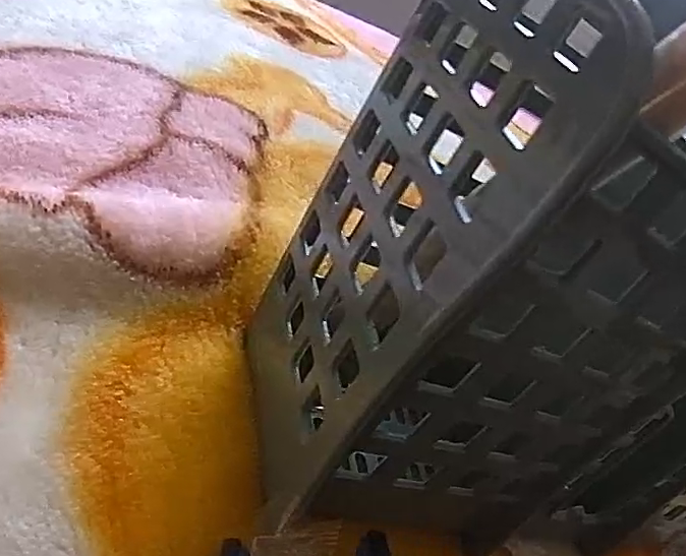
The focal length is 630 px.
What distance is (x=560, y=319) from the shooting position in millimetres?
95

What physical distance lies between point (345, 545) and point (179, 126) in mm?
165

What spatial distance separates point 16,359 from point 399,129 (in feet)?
0.303

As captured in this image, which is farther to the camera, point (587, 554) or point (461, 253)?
point (587, 554)

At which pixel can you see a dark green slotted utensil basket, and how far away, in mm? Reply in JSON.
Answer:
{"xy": [550, 333], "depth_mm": 97}

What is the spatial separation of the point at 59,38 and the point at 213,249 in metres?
0.150

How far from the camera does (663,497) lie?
0.153 m

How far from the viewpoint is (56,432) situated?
115mm

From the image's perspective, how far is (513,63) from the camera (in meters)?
0.092

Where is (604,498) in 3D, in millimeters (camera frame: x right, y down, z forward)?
(74, 58, 156)

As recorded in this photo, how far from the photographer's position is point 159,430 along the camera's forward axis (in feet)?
0.422

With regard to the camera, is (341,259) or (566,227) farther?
(341,259)

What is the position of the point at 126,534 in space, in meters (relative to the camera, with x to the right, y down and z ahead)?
(-0.041, 0.048, 0.107)

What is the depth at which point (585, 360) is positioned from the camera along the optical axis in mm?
104

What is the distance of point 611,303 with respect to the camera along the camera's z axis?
0.094 m

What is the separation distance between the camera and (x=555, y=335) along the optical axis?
0.097m

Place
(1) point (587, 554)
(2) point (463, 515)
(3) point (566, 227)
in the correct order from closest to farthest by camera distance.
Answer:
(3) point (566, 227) < (2) point (463, 515) < (1) point (587, 554)

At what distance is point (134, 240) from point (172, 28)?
19.2 centimetres
